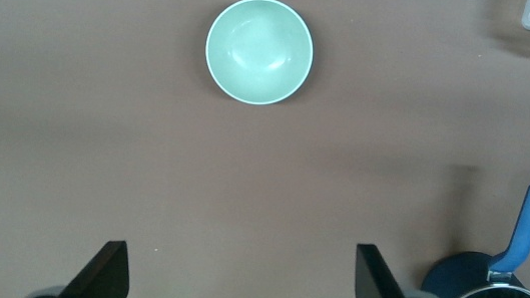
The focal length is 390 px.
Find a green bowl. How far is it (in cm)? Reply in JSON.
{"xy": [258, 41], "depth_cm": 53.7}
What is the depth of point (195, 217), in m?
0.619
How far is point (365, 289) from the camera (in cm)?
13.4
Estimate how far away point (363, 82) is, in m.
0.556
